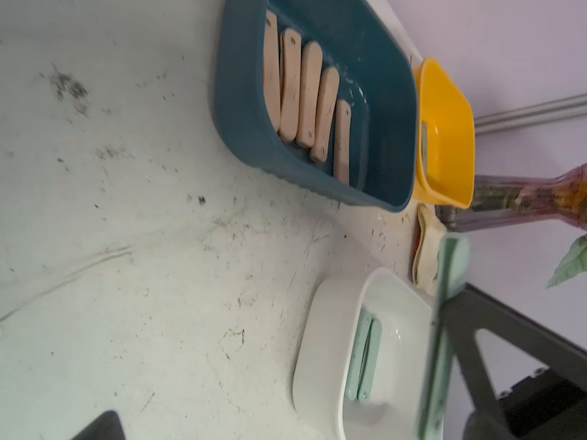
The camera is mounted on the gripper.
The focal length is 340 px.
distance from camera to point 369,187: 408 mm
nearest to cam (point 377,243|point 497,144): point 377,243
closer to viewer point 298,385 vs point 570,294: point 298,385
distance from camera to point 321,328: 313 mm
camera-to-point 436,99 distance: 531 mm
d(point 369,187, point 321,328): 175 mm
point-to-point distance point 497,144–point 570,294: 323 mm
